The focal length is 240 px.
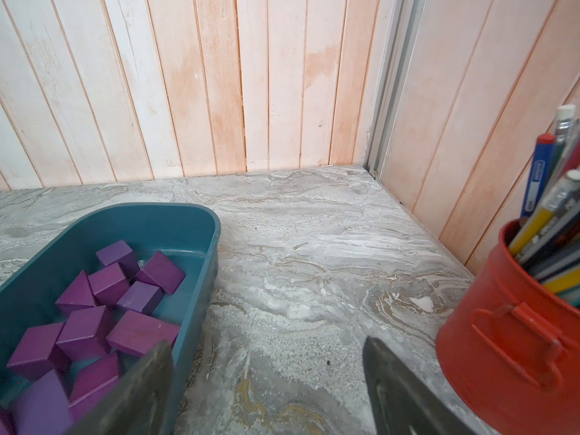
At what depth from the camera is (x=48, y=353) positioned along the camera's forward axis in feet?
0.60

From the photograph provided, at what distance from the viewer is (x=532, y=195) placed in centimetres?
16.8

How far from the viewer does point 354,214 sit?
15.25 inches

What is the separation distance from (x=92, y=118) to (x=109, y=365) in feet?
1.42

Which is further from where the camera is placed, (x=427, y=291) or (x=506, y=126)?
(x=506, y=126)

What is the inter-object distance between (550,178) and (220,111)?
444 mm

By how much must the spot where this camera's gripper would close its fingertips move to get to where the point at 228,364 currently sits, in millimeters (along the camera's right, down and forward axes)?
(-48, 71, 116)

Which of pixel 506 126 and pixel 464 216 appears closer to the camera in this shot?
pixel 506 126

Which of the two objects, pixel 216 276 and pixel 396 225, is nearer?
pixel 216 276

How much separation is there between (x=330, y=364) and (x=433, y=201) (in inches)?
12.20

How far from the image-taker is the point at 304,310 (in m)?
0.25

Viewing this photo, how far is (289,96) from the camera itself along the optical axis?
1.494 ft

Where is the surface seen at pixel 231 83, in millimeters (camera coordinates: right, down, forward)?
(-108, -225, 429)

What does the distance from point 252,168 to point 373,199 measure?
251mm

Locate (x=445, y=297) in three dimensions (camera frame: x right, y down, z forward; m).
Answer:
(0.164, 0.079, 0.274)

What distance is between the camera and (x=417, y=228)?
36.1 cm

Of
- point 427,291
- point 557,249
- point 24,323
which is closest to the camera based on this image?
point 557,249

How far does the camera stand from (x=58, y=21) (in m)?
0.35

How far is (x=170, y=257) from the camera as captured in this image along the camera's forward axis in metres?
0.30

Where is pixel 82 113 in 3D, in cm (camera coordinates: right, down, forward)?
(-38.3, -17.9, 41.4)

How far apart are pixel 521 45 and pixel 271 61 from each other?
0.33 metres

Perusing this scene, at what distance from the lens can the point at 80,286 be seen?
230mm

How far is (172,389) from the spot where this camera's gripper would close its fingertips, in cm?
10.8

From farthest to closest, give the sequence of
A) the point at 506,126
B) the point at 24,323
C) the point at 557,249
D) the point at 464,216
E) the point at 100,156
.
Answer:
the point at 100,156
the point at 464,216
the point at 506,126
the point at 24,323
the point at 557,249

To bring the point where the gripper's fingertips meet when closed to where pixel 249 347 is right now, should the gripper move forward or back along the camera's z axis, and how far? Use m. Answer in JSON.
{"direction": "forward", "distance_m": 0.127}

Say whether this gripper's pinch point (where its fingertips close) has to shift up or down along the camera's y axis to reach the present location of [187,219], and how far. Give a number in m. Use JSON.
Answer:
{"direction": "up", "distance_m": 0.047}

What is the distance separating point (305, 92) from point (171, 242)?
34.4cm
